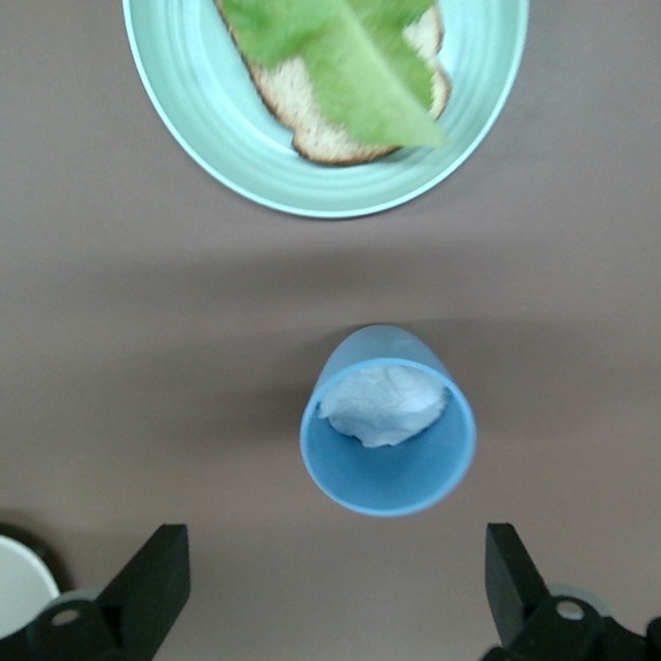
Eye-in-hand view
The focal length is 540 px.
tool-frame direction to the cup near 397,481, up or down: down
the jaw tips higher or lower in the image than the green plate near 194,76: lower
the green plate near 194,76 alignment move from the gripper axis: left by 8.4 centimeters / up by 18.9 centimeters
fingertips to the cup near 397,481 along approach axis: 11.5 centimeters
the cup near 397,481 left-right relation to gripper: right
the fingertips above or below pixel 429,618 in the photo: above
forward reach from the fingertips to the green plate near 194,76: 13.3 centimeters
